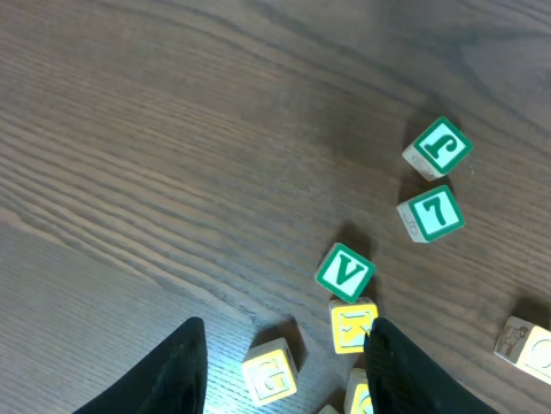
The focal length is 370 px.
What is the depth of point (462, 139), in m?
0.251
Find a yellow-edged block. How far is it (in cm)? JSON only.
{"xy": [352, 316], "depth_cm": 24.5}
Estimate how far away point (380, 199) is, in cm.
28.0
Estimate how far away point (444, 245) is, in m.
0.275
